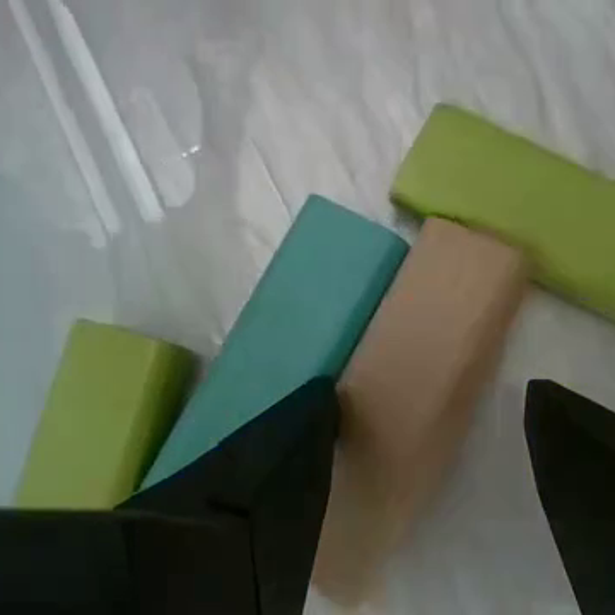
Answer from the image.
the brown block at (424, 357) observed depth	4.2 in
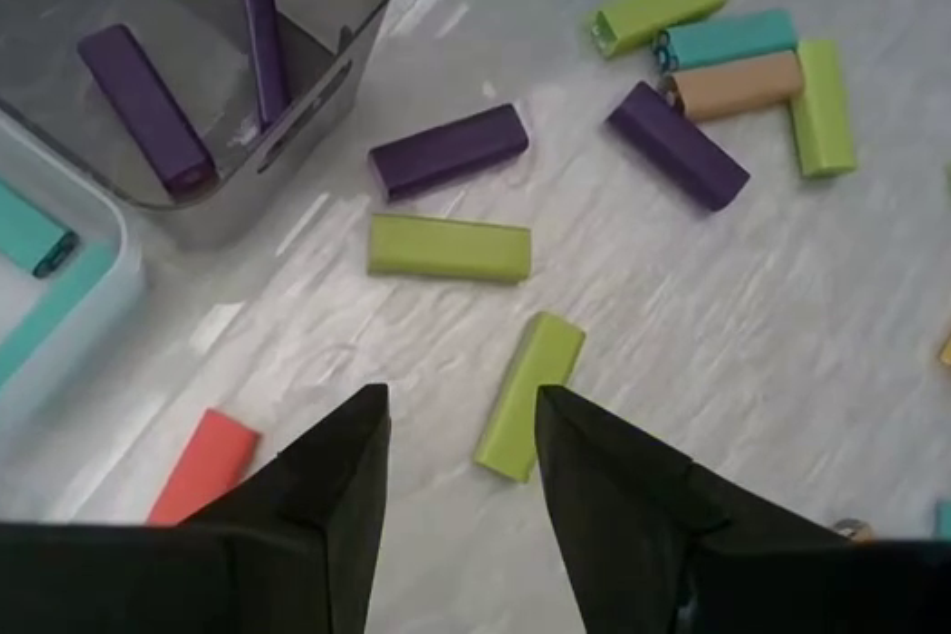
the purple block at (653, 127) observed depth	11.7 in
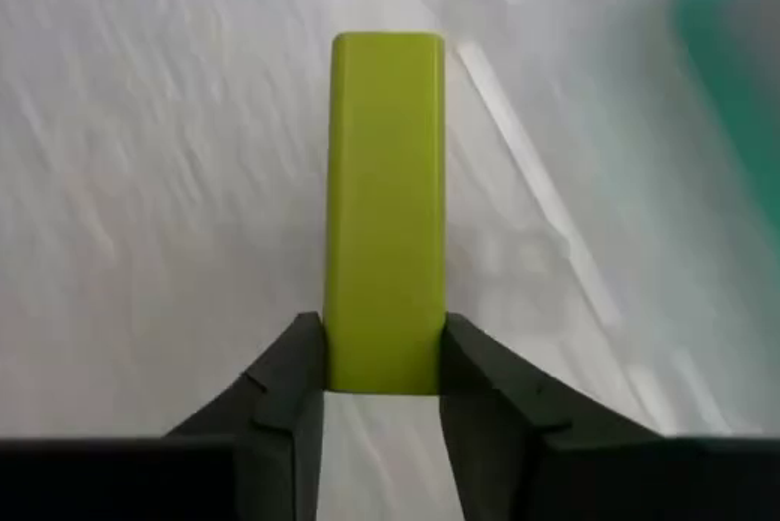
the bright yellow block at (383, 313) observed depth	3.7 in
